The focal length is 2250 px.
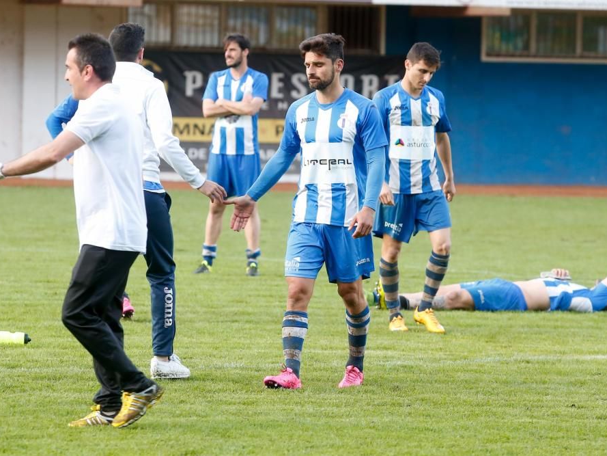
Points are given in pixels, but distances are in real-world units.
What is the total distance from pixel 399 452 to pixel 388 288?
789cm

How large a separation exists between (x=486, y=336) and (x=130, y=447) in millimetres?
7421

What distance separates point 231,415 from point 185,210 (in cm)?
2745

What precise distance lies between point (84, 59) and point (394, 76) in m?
42.2

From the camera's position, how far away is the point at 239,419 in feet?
37.5

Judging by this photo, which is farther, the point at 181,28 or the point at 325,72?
the point at 181,28

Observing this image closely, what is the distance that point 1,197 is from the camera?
4212cm

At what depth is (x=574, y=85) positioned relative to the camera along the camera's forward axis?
5535 centimetres

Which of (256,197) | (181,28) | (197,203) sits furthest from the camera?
(181,28)

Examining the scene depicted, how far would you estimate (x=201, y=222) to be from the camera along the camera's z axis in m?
35.3

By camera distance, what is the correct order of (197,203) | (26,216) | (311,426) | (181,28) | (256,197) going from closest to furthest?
1. (311,426)
2. (256,197)
3. (26,216)
4. (197,203)
5. (181,28)

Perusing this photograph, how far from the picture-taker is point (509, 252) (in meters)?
29.4

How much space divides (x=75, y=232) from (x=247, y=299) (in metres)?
11.1

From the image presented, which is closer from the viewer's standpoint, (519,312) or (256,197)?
(256,197)

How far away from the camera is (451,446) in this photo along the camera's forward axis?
34.6ft

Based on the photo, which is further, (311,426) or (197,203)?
(197,203)

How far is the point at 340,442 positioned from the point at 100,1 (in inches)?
1459

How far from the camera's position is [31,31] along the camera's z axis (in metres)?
50.7

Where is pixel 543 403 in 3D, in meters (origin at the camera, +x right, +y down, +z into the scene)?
(1.34, 0.98, 12.60)

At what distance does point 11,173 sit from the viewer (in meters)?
10.1

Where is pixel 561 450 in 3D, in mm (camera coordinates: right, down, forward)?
(1204, 1035, 10511)

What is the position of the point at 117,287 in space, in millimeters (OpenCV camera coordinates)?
(-901, 287, 10902)

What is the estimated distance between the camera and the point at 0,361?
14102 mm
